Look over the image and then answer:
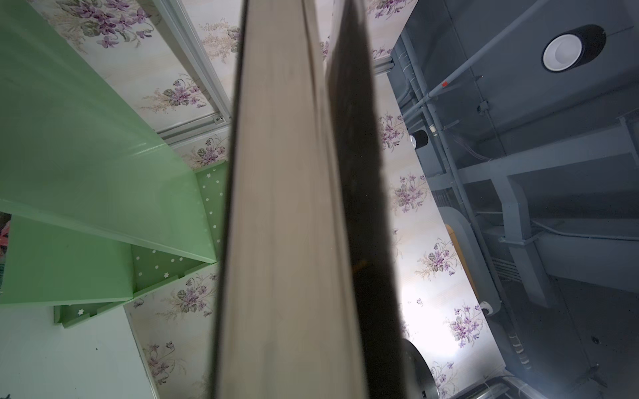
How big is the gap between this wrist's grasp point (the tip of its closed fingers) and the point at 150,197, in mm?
283

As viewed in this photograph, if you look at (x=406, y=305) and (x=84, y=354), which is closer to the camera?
(x=84, y=354)

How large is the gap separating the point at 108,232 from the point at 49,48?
16.8cm

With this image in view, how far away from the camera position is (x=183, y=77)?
49.4 cm

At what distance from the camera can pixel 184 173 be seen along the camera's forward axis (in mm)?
427

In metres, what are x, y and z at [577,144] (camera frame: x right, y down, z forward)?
(1.686, -0.313, 1.437)

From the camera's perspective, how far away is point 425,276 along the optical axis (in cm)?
75.1

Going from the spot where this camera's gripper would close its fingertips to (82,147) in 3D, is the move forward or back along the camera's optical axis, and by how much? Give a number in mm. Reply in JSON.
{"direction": "forward", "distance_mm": 104}

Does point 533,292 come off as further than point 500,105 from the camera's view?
No

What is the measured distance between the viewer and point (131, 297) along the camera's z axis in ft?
1.309

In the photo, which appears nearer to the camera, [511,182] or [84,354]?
[84,354]

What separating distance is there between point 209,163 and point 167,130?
13.2 cm

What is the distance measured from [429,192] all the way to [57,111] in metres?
0.854

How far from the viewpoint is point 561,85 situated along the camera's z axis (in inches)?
72.63

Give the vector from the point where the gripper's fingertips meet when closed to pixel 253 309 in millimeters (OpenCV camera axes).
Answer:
(-14, -28, -47)

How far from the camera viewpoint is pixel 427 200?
2.550ft

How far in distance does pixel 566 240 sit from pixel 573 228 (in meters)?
0.187

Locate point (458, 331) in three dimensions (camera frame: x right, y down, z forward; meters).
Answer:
(0.473, 0.418, 0.743)

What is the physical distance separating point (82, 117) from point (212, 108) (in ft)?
1.479

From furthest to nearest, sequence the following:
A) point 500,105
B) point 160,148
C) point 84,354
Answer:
point 500,105, point 84,354, point 160,148

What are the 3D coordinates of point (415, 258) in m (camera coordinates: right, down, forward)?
(0.334, 0.194, 0.753)

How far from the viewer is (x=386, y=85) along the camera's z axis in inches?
30.55

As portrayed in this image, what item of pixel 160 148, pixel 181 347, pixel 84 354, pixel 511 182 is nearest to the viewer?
pixel 160 148

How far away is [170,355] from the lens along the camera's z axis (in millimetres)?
618

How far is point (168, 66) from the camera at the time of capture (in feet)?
1.489

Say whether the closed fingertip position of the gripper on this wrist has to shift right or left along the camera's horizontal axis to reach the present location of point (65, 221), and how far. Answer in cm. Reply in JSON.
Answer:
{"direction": "left", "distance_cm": 18.1}

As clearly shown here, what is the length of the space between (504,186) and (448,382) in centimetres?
185.3
